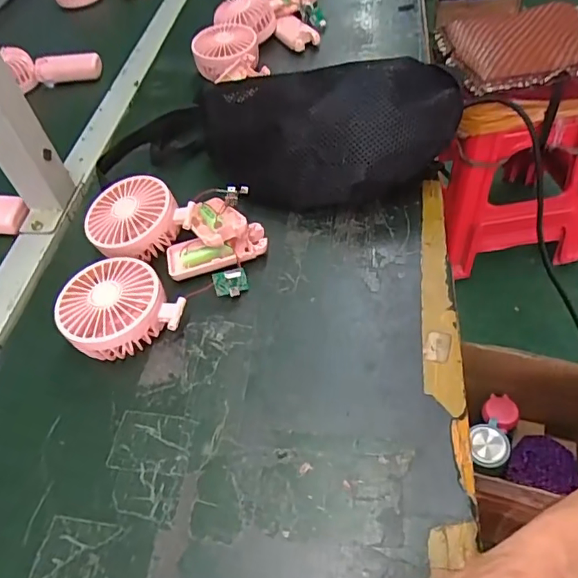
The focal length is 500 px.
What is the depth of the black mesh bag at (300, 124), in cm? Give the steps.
Edges: (97, 175), (462, 115)
Actual size: about 38.0 cm
Size in the image = sqrt((462 - 97)^2 + (175 - 115)^2) = 370 px
Distance = focal length * actual size / size in the image = 500 * 38.0 / 370 = 51.4 cm
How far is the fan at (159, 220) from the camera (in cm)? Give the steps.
Edges: (89, 209), (265, 253)
Actual size: about 17.4 cm
Size in the image = sqrt((265 - 89)^2 + (253 - 209)^2) = 181 px
Distance = focal length * actual size / size in the image = 500 * 17.4 / 181 = 48.1 cm
